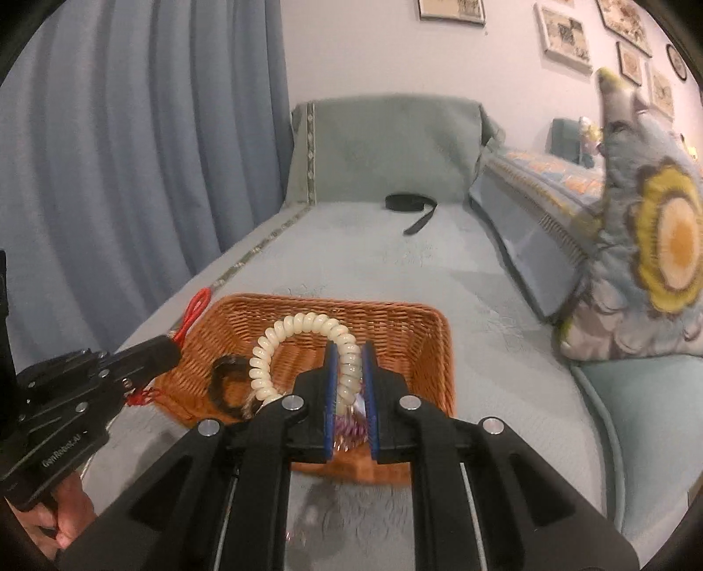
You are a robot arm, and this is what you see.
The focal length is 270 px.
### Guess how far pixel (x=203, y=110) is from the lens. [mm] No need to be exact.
I'd estimate 579 millimetres.

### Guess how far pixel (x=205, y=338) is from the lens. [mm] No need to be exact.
I'd estimate 296 millimetres.

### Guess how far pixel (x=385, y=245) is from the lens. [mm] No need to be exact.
I'd estimate 615 millimetres.

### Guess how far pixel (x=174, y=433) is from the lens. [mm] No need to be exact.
I'd estimate 228 millimetres.

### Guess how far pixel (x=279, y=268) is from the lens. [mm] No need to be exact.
I'd estimate 558 millimetres.

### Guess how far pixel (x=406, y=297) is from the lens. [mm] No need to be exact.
I'd estimate 434 millimetres.

